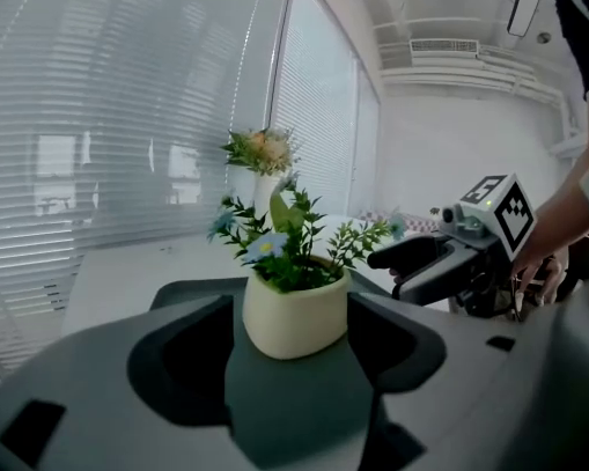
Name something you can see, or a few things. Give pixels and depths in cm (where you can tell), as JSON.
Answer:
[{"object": "vase", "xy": [266, 191]}, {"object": "pot", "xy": [294, 313], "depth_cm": 15.5}]

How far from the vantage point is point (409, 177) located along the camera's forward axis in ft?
7.08

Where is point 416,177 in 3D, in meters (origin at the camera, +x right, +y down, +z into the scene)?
(1.756, -0.792, 2.113)

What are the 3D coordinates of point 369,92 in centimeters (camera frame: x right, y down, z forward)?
(89.5, -165.1, 153.0)

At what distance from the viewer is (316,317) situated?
16.0 centimetres

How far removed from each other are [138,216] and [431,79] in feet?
10.73

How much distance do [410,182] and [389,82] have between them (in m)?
1.55

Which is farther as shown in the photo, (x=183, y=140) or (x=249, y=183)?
(x=249, y=183)

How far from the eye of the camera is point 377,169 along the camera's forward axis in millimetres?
2337

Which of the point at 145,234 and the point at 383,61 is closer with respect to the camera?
the point at 145,234

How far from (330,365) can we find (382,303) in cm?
13.8

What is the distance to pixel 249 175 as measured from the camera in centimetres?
63.9

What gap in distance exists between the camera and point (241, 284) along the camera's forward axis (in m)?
0.28

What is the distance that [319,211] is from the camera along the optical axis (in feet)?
3.79

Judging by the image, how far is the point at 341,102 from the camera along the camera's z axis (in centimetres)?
106.0

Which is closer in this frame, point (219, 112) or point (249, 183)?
point (219, 112)

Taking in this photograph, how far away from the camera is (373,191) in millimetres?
2386

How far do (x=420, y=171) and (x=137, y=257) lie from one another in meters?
2.93
